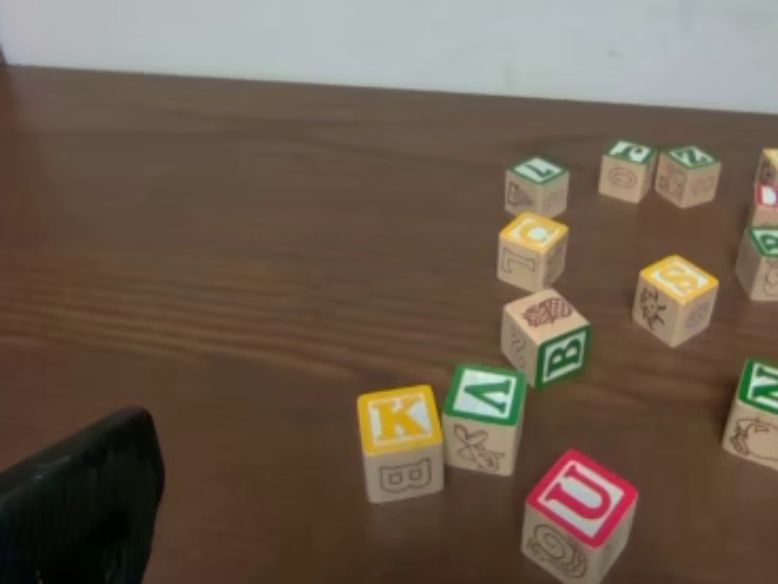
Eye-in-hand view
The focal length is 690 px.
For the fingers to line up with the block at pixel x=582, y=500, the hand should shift 1.3 in right.
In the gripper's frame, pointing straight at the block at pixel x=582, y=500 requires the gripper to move down.
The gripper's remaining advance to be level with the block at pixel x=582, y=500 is 3.9 in.
